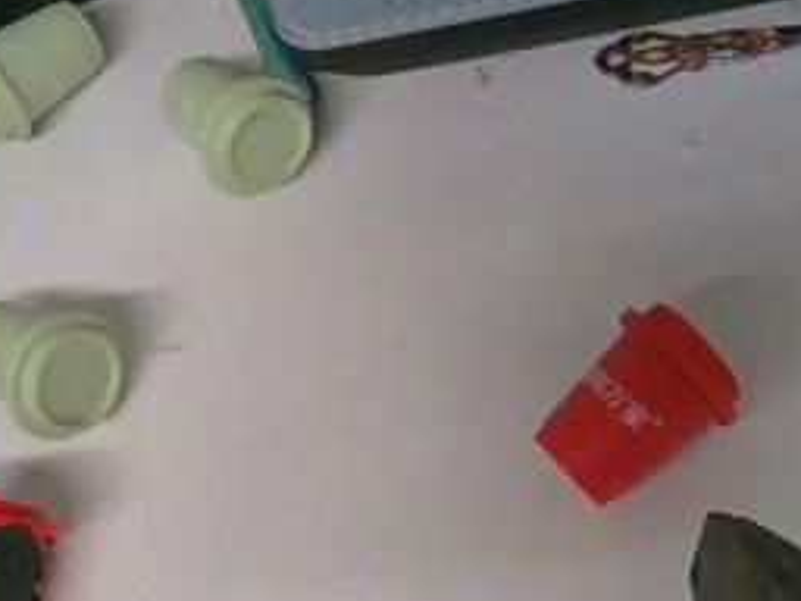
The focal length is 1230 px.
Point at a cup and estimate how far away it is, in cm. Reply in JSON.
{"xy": [658, 386], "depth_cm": 28.1}
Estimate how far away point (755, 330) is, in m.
0.314
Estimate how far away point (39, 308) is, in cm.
37.1
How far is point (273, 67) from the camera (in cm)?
38.2
